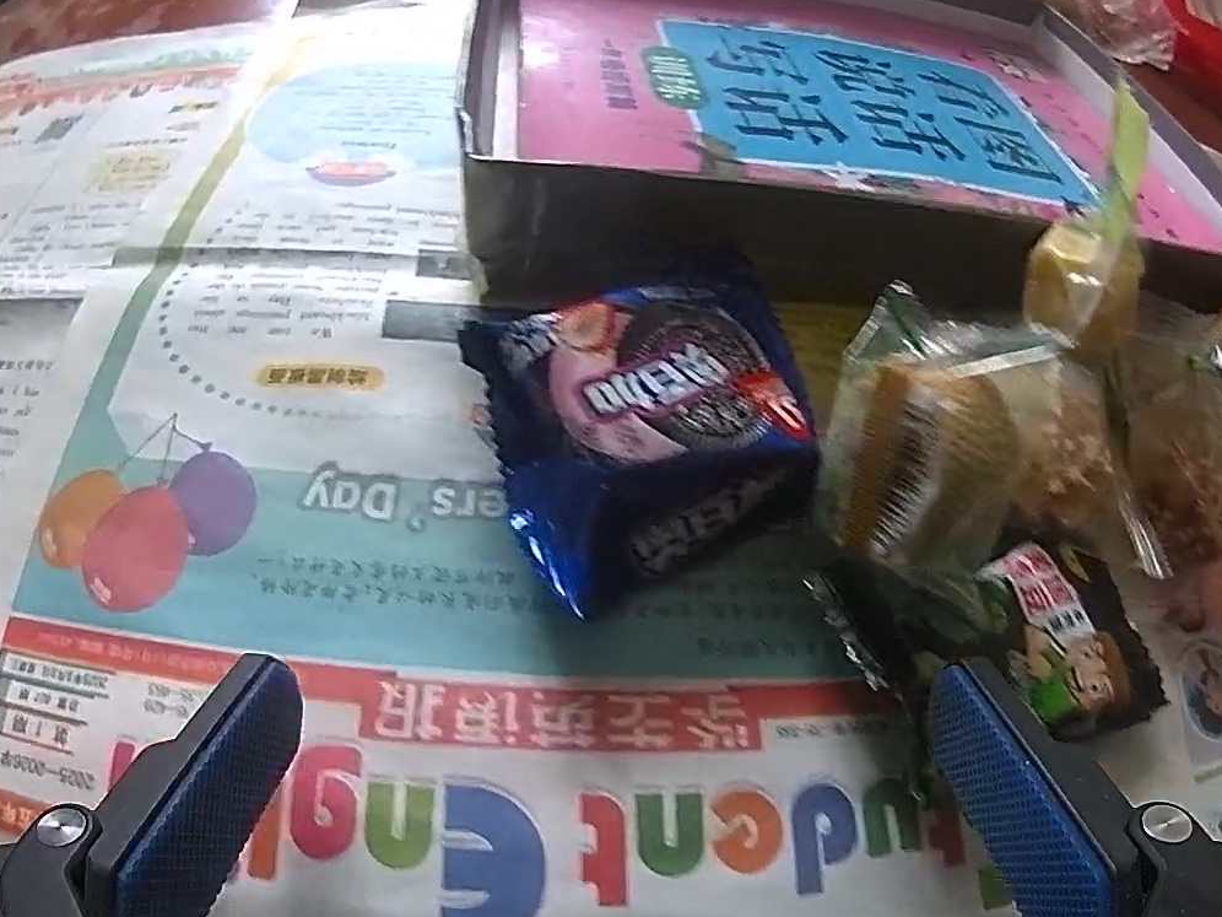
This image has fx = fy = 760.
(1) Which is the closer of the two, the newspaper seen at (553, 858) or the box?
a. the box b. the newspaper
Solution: b.
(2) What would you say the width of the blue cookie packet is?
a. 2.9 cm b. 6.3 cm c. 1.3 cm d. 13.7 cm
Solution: b.
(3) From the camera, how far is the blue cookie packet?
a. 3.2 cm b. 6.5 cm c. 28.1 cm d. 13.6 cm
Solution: d.
